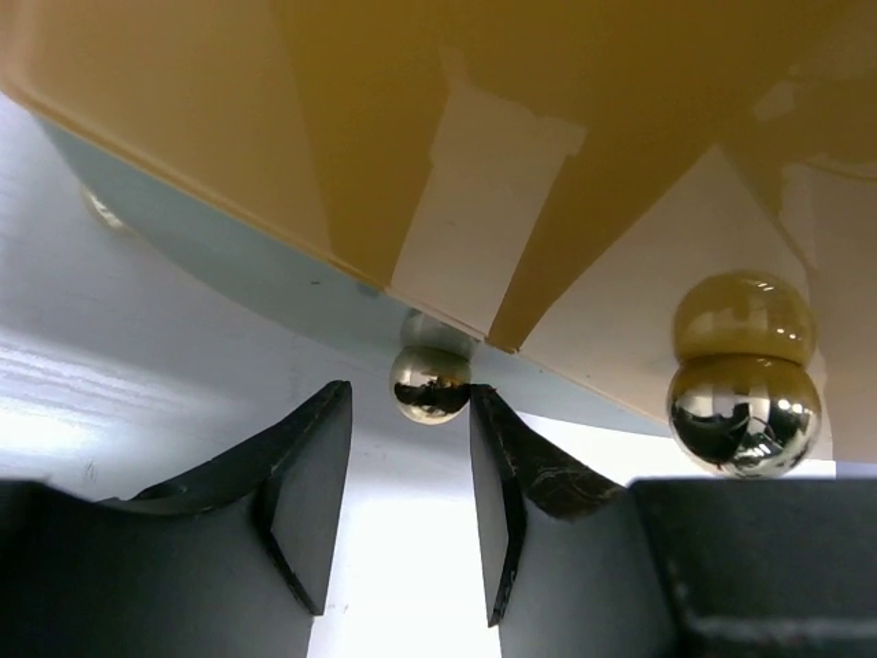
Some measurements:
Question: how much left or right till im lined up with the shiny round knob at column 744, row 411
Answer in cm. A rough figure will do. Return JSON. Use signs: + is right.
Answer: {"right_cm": 6}

